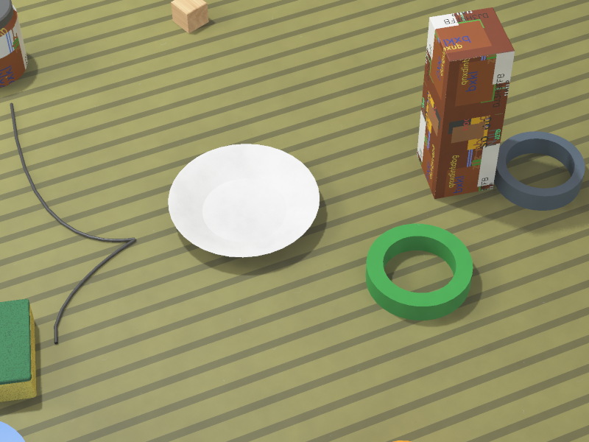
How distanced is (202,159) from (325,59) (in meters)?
0.235

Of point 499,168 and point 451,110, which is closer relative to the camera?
point 451,110

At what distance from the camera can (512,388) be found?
1268mm

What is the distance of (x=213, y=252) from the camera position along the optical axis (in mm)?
1355

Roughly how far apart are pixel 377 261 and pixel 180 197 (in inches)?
9.15

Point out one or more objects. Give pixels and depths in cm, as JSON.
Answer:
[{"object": "box", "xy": [464, 101], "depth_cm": 132.3}]

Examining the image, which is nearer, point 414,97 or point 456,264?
point 456,264

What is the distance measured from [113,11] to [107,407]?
594 millimetres

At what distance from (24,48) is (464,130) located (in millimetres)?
557

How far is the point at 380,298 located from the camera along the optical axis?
132.7 cm

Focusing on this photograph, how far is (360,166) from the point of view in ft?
4.807

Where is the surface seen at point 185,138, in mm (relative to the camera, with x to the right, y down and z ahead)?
(-127, -95, 1496)

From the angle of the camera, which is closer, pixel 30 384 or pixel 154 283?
pixel 30 384

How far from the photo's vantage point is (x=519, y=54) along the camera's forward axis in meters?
1.585

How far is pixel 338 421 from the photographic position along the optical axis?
124.6 centimetres

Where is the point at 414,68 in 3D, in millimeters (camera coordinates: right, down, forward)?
(147, -186, 1571)

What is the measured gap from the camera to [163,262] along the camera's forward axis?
1.376 meters

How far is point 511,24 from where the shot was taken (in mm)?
1621
